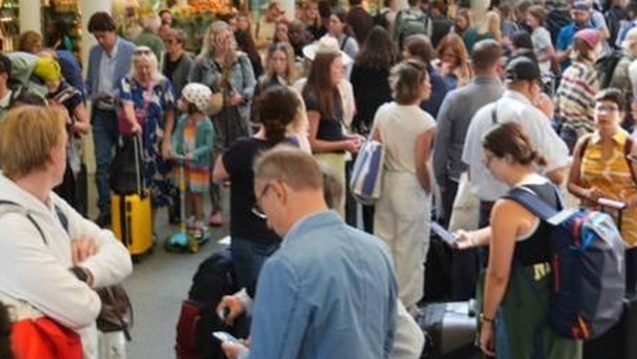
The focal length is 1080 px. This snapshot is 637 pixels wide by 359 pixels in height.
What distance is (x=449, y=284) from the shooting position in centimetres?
684

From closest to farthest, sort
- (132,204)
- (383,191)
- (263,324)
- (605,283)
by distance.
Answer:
(263,324) < (605,283) < (383,191) < (132,204)

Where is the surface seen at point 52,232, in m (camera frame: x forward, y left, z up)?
(3.44, 0.82, -0.16)

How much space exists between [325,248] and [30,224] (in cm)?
91

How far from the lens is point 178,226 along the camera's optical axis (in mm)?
9394

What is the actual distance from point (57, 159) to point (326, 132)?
12.6ft

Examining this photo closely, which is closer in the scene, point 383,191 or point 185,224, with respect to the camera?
point 383,191

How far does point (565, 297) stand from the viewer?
4.18 m

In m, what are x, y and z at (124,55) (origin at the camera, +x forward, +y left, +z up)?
(9.42, 1.67, 1.07)

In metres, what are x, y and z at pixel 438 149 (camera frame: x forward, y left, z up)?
(7.02, -0.78, 0.20)

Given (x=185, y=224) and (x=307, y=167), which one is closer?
(x=307, y=167)

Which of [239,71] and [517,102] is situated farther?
[239,71]

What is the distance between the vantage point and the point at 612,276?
4170 millimetres

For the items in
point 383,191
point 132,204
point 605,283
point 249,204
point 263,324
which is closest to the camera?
point 263,324

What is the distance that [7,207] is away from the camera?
335 centimetres

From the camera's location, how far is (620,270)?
4275mm

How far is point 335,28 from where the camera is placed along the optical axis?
41.9 ft

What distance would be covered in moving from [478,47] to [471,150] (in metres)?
0.90

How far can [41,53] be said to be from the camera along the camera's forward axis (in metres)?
9.25

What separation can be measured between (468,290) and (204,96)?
110 inches

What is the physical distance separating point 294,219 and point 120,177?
558 cm

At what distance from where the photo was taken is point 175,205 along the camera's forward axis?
30.6ft

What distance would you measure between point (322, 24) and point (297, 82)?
542 cm
